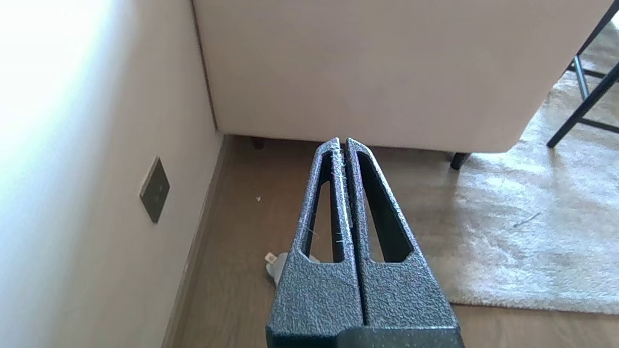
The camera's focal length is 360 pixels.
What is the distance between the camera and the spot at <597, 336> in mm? 869
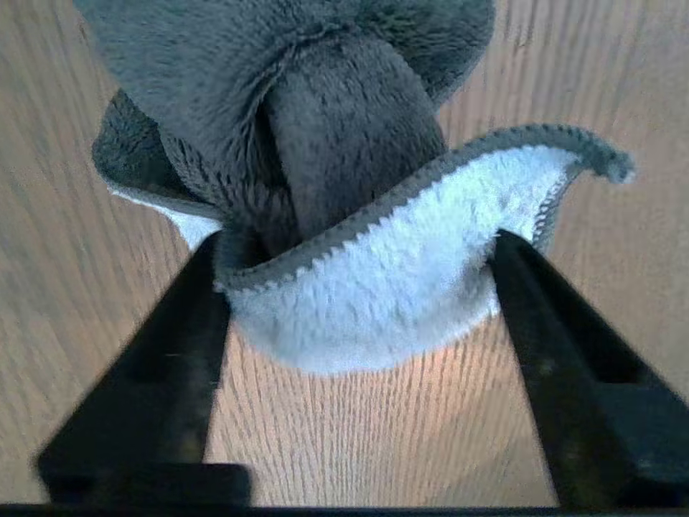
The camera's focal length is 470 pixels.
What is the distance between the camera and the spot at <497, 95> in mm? 174
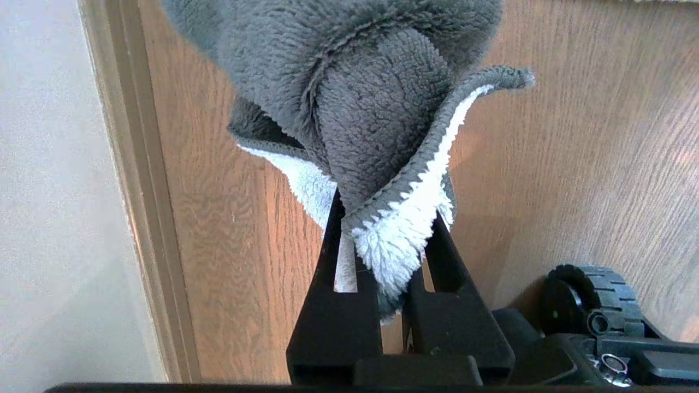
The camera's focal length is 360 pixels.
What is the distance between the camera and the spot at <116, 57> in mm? 370
